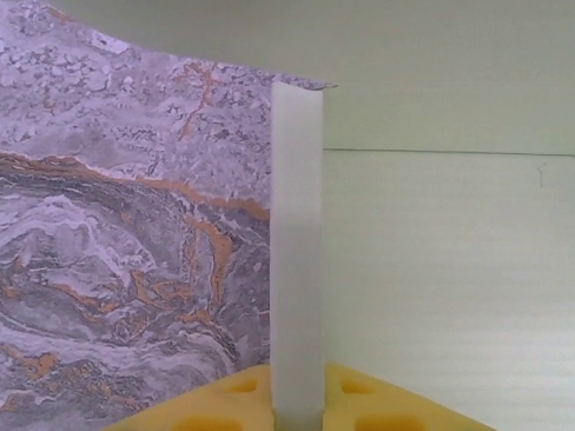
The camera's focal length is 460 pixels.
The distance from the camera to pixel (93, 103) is 12cm.
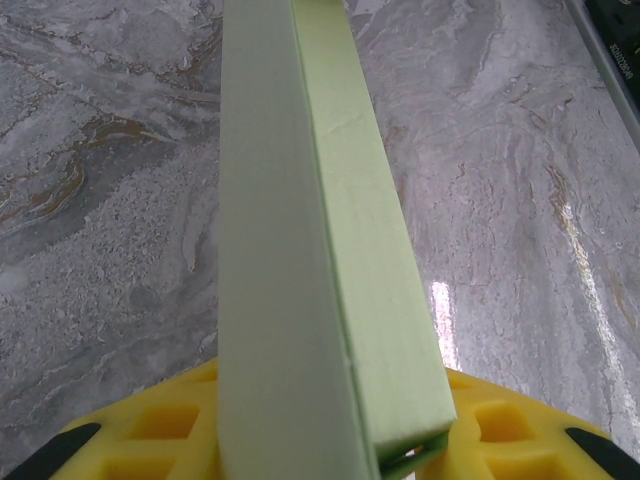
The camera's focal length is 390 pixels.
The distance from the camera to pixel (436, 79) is 29cm.
